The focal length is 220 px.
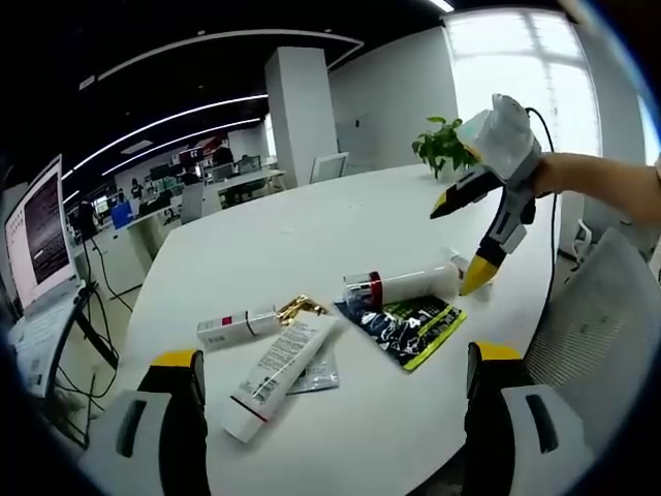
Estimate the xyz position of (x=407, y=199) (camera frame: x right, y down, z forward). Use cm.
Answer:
(25.4, -16.5, 73.2)

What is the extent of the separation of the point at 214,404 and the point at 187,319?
0.185 meters

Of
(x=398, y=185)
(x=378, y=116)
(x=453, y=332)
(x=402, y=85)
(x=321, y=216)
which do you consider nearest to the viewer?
(x=453, y=332)

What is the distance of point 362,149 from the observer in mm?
3307

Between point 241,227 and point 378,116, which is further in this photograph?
point 378,116

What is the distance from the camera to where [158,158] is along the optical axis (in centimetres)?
369.5

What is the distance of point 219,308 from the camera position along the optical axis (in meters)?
0.323

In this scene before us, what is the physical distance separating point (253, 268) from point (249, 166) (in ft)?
11.437

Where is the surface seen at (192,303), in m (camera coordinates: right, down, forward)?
(-0.271, 0.107, 0.339)

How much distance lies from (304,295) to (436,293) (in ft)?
0.652

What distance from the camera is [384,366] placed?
20.7 cm

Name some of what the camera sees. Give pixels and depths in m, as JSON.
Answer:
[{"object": "silver sachet", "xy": [316, 378], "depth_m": 0.201}]

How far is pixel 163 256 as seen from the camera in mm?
567

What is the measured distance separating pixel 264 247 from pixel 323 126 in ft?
9.147

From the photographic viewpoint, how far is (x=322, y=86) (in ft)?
8.120

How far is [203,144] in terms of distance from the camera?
427.1 cm

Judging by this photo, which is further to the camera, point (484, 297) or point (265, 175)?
point (265, 175)

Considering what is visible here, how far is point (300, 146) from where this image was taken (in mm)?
2664
